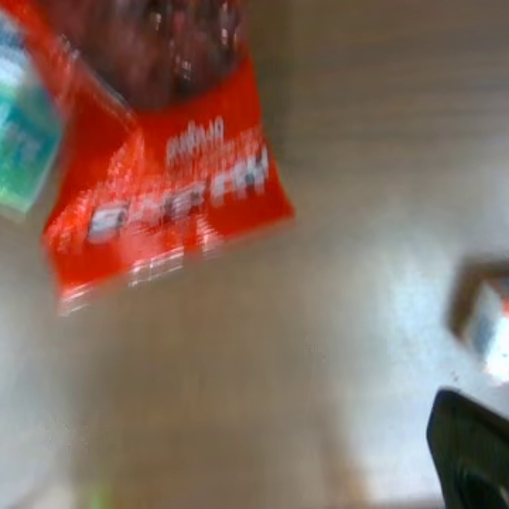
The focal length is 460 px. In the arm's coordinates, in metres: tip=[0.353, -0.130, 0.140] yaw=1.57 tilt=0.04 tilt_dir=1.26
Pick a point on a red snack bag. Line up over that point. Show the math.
Red snack bag: pixel (173, 185)
Going straight down, the gripper lands at: (195, 219)
Error right in the image ≈ -0.008 m
Error up in the image ≈ 0.015 m
Image right, in the arm's axes = (cos(yaw), sin(yaw)) = (cos(1.57), sin(1.57)) = (0.001, 1.000)
Image up, in the arm's axes = (-sin(yaw), cos(yaw)) = (-1.000, 0.001)
Move = error right * image right + error up * image up = -0.008 * (0.001, 1.000) + 0.015 * (-1.000, 0.001) = (-0.015, -0.008) m
New position = tip + move = (0.353, -0.130) + (-0.015, -0.008) = (0.338, -0.138) m
Distance to move = sqrt((-0.015)^2 + (-0.008)^2) = 0.017 m
Lined up already (within 0.02 m)? 0.017 < 0.02, so yes
